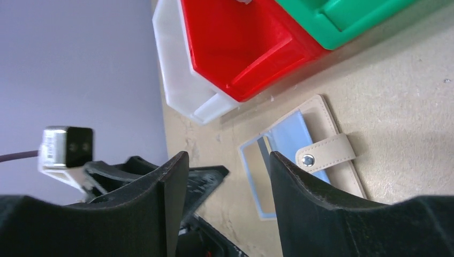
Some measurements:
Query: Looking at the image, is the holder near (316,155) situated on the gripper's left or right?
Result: Right
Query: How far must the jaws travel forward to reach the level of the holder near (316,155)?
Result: 20 millimeters
